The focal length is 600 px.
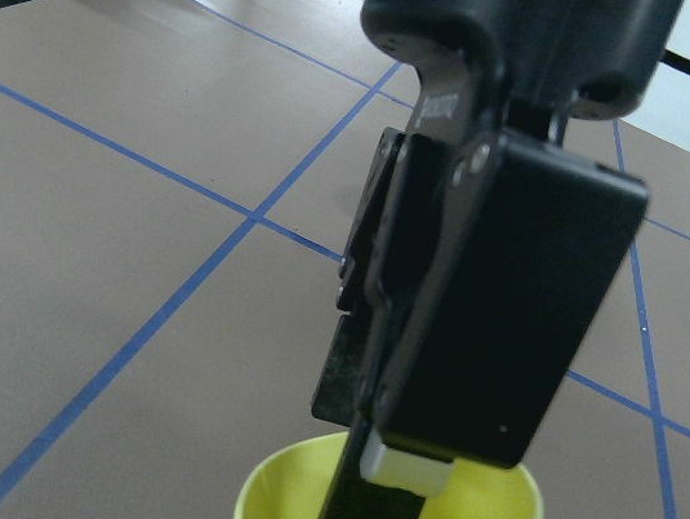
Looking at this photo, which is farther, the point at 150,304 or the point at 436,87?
the point at 150,304

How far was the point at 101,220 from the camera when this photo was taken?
0.48 m

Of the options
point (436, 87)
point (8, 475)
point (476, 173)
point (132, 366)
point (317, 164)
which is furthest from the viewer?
point (317, 164)

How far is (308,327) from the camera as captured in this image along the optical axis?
469 millimetres

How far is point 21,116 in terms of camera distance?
0.55 metres

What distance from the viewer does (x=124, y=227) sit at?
0.48 meters

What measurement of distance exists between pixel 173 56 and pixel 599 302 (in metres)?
0.72

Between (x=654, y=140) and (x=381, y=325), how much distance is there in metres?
1.19

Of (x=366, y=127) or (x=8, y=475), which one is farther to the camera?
(x=366, y=127)

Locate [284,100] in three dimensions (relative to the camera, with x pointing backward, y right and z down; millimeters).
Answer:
(-750, -76, -200)

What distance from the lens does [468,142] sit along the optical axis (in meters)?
0.12

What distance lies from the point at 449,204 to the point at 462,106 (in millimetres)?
28

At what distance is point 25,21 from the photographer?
678mm

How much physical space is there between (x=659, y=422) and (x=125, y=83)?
628 mm

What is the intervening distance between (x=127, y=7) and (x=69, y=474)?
2.201 ft

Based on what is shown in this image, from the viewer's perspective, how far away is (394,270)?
5.57 inches

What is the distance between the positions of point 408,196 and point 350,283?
51 millimetres

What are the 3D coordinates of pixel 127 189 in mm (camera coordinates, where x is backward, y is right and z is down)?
(-520, -189, -61)

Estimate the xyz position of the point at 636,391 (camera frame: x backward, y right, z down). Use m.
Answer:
(-0.545, 0.265, 0.120)

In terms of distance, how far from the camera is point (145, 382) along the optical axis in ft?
1.26

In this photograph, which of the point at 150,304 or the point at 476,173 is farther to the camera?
the point at 150,304

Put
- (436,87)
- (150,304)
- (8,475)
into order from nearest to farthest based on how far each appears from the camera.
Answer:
(436,87) → (8,475) → (150,304)

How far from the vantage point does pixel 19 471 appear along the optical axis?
1.043 ft
